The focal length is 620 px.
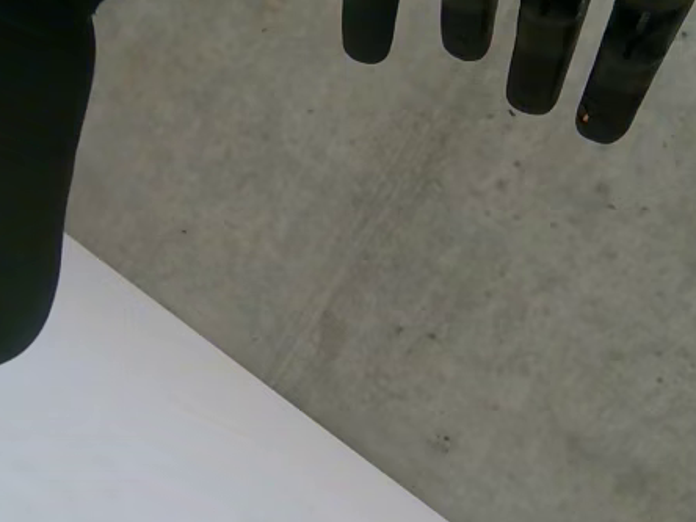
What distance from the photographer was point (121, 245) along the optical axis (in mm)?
843

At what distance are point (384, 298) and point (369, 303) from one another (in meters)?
0.020

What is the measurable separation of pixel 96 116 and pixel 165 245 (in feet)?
0.701

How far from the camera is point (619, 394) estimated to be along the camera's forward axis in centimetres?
64.9

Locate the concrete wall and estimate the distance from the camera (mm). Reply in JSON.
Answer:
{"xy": [552, 380], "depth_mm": 669}

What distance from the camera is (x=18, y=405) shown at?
0.459m

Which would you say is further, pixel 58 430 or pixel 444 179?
pixel 444 179

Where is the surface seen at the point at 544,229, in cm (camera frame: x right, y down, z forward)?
(21.5, -3.4, 67.7)

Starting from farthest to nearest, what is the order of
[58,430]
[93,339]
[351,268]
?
[351,268]
[93,339]
[58,430]

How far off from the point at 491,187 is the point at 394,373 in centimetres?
24.1

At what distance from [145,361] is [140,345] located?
0.122ft

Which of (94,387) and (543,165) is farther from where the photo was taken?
(543,165)

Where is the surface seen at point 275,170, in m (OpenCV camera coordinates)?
(-0.091, -0.113, 0.776)

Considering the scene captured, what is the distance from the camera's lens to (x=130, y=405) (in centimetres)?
54.7

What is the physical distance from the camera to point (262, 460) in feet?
1.930

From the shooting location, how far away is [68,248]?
82.2cm

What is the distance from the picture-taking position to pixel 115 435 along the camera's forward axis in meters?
0.493

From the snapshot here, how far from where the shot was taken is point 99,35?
2.837 ft
